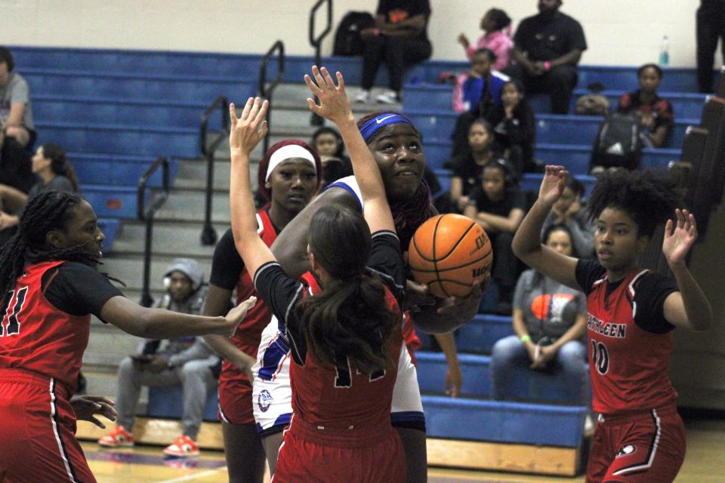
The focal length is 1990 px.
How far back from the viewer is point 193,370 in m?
14.5

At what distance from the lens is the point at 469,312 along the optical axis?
6.44m

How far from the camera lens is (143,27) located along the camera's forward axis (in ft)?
80.7

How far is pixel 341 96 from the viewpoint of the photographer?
605 centimetres

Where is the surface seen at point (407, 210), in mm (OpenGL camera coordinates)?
(149, 102, -6624)

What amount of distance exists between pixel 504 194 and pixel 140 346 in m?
3.13

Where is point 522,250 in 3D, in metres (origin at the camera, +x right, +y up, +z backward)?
(0.67, -0.04, -8.27)

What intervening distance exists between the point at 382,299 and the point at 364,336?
12 centimetres

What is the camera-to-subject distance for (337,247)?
5.45 metres

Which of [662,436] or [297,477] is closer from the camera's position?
[297,477]

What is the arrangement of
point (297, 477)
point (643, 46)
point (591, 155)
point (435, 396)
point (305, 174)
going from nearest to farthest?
point (297, 477) < point (305, 174) < point (435, 396) < point (591, 155) < point (643, 46)

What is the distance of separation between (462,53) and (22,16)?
18.8ft

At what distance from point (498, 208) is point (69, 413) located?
9.30 meters

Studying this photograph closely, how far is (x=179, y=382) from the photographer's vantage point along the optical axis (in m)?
14.9

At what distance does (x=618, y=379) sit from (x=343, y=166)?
7.06m

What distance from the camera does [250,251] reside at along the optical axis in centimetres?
589

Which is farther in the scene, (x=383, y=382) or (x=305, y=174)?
(x=305, y=174)

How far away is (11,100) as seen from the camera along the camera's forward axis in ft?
61.1

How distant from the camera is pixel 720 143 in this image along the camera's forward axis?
47.0 feet

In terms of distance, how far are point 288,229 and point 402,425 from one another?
77 centimetres

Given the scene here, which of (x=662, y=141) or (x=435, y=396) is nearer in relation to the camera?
(x=435, y=396)

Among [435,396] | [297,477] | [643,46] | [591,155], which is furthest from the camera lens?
[643,46]

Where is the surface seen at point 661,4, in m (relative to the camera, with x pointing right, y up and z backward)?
(3.35, 2.66, -22.37)
